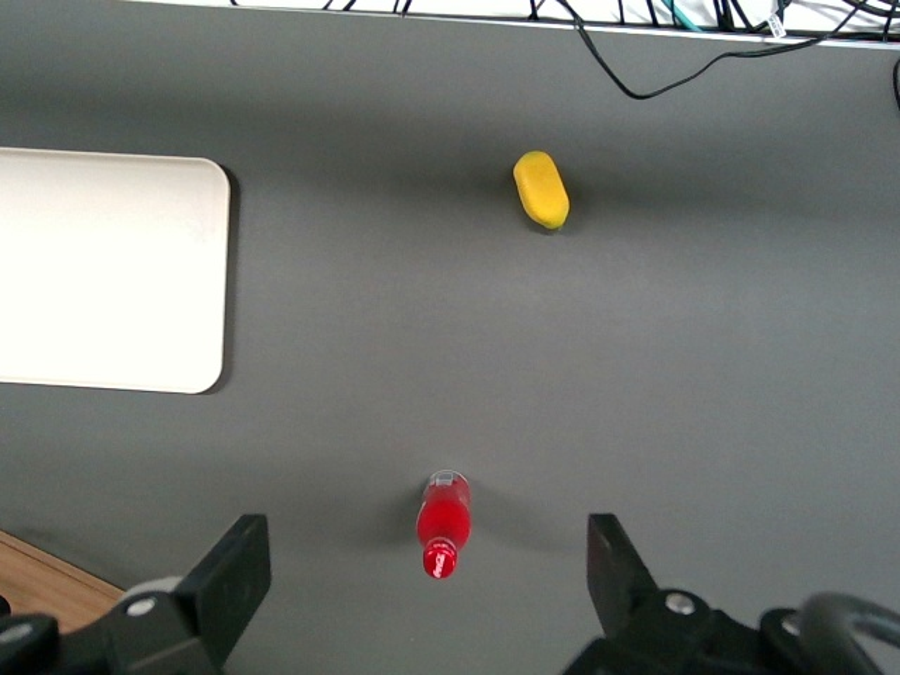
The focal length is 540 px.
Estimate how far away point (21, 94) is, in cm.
61.3
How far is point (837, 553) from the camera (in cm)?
63.1
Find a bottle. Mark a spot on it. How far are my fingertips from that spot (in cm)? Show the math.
Where the fingertips would meet: at (422, 524), depth ≈ 15.5 cm
Bottle: at (445, 521), depth ≈ 49.9 cm
Forward = object depth - fingertip depth = 49.9 - 15.5 = 34.4 cm
Right of the fingertips ≈ -0.1 cm
Down from the fingertips ≈ 11.6 cm
Distance = √(forward² + right² + down²) = √(34.4² + (-0.1)² + 11.6²) = 36.3 cm
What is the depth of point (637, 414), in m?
0.625
